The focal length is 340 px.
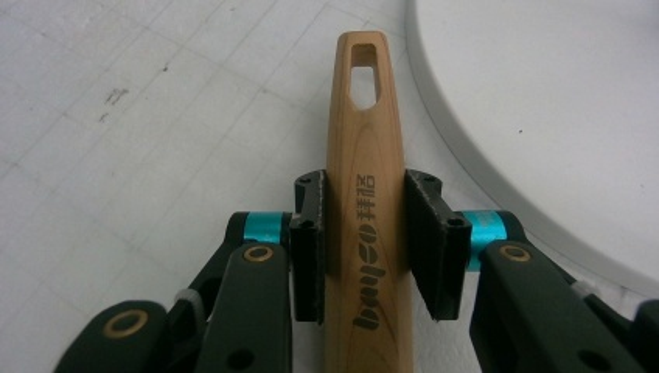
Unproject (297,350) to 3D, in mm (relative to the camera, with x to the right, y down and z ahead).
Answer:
(-9, 46, 94)

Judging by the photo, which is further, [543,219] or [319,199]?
[543,219]

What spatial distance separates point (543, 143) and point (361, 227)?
6.9 cm

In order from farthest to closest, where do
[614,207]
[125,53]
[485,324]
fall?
[125,53]
[614,207]
[485,324]

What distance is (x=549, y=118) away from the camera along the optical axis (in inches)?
4.27

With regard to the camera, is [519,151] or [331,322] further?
[519,151]

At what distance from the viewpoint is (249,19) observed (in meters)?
0.14

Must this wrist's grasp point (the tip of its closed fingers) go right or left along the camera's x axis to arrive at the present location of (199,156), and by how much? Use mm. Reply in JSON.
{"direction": "left", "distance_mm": 54}

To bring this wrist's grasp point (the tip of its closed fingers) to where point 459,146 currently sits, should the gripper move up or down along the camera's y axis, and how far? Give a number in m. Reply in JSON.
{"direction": "up", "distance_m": 0.020}

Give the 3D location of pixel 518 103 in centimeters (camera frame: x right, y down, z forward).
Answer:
(6.2, -2.7, 11.0)

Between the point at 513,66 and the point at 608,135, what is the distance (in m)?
0.04

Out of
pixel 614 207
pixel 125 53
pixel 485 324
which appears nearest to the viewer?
pixel 485 324

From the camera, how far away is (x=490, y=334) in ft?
0.22

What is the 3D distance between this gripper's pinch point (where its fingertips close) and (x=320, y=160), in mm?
20

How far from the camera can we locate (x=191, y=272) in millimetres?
105

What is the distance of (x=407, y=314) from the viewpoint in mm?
77

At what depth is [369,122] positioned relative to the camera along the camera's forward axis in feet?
0.29

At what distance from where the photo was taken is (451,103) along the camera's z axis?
111mm

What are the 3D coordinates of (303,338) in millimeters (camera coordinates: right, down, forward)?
(-7, 44, 97)

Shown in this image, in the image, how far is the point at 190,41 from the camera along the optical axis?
0.442 feet

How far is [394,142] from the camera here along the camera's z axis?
8.7 cm

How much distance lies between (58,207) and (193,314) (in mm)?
81

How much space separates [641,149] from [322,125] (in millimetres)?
102

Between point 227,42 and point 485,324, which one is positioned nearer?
point 485,324

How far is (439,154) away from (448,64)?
0.03 metres

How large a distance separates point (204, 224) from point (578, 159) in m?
0.12

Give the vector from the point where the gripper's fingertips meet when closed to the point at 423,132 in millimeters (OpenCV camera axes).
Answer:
(25, -26, 8)
